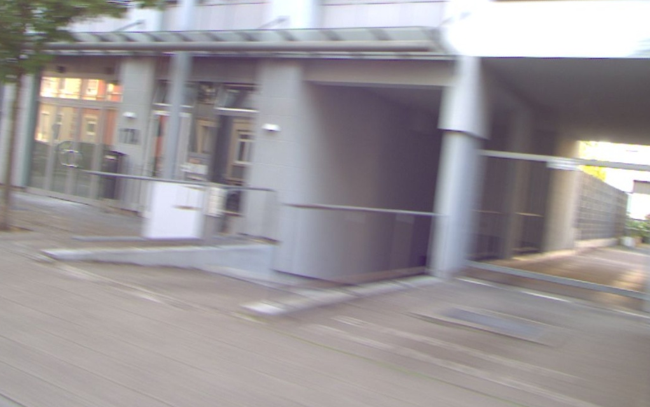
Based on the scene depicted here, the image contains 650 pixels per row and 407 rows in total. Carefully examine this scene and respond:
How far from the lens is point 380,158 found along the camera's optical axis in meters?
14.9

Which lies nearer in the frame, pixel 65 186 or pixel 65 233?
pixel 65 233

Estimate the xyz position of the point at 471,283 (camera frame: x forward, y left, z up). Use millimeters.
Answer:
(10695, -2489, -1290)

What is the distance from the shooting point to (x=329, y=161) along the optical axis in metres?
12.9

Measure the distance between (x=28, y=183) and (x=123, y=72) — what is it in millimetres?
4496

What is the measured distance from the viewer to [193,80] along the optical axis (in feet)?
43.1

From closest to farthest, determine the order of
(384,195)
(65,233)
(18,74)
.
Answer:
(18,74) < (65,233) < (384,195)

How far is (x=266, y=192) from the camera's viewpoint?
11.8m

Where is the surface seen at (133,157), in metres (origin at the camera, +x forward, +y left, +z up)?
(13.77, 4.20, 0.99)

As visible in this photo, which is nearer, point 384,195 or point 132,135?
point 132,135

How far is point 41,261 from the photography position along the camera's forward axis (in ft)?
24.8

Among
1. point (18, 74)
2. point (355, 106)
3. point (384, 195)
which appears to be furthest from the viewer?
point (384, 195)

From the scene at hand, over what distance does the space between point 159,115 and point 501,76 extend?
7193mm

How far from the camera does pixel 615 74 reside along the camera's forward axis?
1002cm

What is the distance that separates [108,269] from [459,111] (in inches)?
231

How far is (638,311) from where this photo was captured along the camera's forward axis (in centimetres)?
985

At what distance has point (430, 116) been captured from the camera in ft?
53.1

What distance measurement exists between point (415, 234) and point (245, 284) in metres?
8.67

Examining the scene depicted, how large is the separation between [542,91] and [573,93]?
559 mm

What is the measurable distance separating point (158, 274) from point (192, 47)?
4666 millimetres

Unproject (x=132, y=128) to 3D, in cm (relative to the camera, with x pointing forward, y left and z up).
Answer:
(1380, 424, 158)

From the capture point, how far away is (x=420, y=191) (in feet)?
56.5
